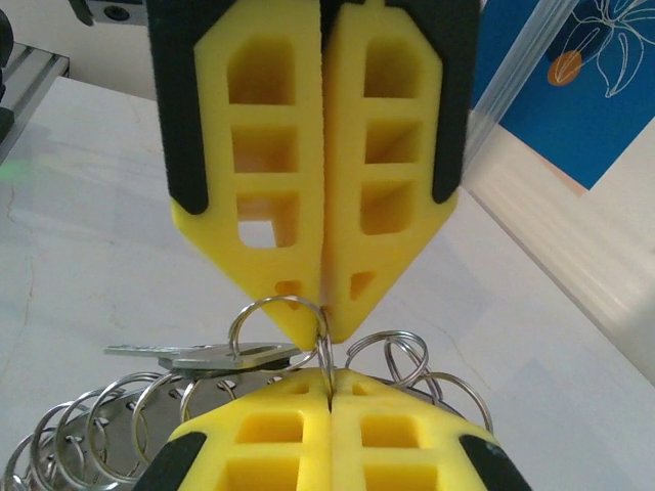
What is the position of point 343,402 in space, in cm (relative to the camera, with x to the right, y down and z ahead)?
(0.3, 2.9, 7.4)

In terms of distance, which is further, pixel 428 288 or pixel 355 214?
pixel 428 288

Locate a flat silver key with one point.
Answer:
(205, 356)

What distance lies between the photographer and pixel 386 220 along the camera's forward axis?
83 millimetres

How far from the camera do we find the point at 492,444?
0.062m

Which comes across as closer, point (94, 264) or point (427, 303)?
point (94, 264)

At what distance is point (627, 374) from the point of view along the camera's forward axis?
0.484 metres

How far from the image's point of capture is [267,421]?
0.237 feet

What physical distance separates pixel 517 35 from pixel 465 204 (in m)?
0.321

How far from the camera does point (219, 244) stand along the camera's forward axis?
6.8 centimetres

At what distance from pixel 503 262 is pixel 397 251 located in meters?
0.581

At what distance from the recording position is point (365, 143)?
0.072 metres

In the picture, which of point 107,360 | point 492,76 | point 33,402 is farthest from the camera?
point 492,76

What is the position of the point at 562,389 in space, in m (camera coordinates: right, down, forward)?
(0.244, 0.148, 0.410)

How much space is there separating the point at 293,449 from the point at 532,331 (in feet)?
1.614

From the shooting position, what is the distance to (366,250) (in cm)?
7.7

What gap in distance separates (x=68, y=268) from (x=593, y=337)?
0.601m

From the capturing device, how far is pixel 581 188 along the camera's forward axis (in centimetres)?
63.7
